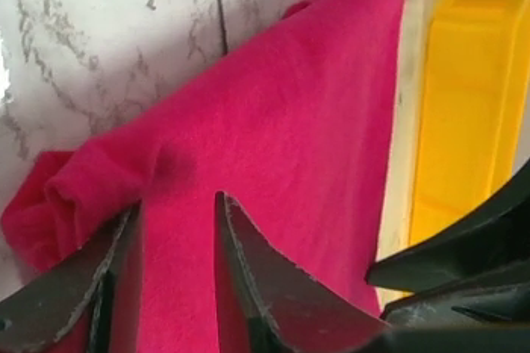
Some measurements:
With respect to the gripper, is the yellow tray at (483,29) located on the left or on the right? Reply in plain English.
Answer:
Easy: right.
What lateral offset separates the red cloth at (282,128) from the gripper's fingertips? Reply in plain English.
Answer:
That's 3.6 centimeters to the right.
